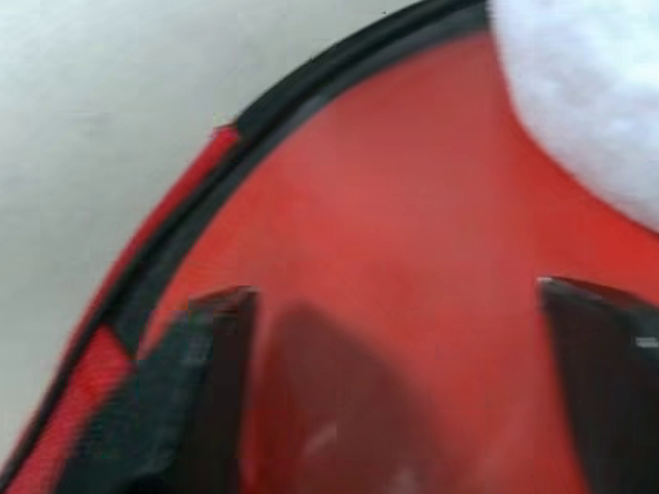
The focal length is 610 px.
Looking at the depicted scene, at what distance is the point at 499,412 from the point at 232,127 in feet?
0.270

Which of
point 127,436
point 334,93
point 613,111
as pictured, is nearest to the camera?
point 127,436

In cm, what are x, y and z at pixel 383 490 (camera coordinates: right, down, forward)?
(0.9, 3.9, 9.9)

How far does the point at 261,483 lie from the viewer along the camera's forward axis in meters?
0.099

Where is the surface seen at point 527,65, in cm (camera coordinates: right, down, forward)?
(3.4, -3.2, 10.5)

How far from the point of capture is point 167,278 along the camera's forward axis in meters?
0.121

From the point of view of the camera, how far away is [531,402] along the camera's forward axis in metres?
0.100

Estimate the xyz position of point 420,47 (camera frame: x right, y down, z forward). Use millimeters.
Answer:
(21, -46, 140)

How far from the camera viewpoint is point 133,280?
121 millimetres

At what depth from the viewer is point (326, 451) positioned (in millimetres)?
102

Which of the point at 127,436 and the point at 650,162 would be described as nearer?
the point at 127,436

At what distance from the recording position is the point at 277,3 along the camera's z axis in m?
0.180

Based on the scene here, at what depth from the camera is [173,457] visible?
0.064 metres

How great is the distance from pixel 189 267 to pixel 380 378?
0.143 feet

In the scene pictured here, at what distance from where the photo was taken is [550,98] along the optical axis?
10.5cm

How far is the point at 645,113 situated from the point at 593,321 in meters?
0.033

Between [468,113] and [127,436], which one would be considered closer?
[127,436]

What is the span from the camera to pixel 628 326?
7.8 cm

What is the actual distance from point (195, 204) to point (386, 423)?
0.059 m

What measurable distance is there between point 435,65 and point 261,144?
0.043 metres

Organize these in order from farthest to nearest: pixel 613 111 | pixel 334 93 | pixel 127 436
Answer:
pixel 334 93, pixel 613 111, pixel 127 436

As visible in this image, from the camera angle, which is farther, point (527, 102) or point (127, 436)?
point (527, 102)

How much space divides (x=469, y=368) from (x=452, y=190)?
0.119ft
